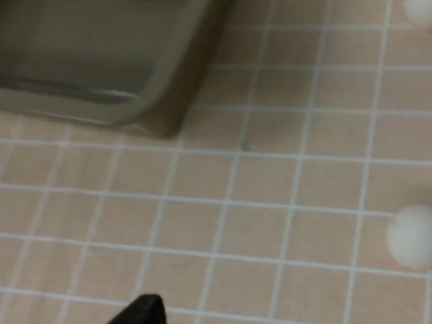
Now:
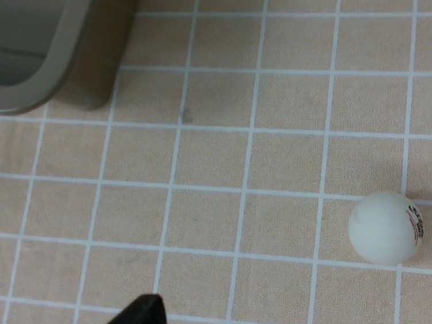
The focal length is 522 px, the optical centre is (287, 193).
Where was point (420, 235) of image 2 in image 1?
out of view
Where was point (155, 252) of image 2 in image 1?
[207, 258]
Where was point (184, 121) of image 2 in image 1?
[242, 149]
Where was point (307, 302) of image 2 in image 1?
[346, 306]
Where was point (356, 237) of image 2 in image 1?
[394, 238]
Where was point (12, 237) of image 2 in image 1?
[79, 244]
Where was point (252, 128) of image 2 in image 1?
[301, 155]
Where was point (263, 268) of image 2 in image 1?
[305, 274]
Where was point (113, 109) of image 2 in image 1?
[182, 139]
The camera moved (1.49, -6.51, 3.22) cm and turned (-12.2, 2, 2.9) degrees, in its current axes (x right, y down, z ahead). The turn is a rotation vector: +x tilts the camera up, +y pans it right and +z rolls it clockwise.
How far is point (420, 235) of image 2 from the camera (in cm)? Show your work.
Same point in image 1: out of view, so can't triangulate
Depth by eye ≈ 27.0 cm
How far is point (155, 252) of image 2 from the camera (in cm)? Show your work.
Same point in image 1: (207, 258)
Lens distortion: small
With the camera's turn undone = (207, 258) rotated by (12.2, -2, -2.9) degrees = (189, 151)
Parallax in y = 151 - 252 = -101 px
Pixels from centre = 151 - 193 = -42 px
Depth = (focal length · move down - pixels from centre · move ahead) / parallax = (522 · (-6.51) - (-42) · 3.22) / (-101) = (-3398.22 - (-135.24)) / (-101) = -3262.98 / (-101) = 32.3 cm
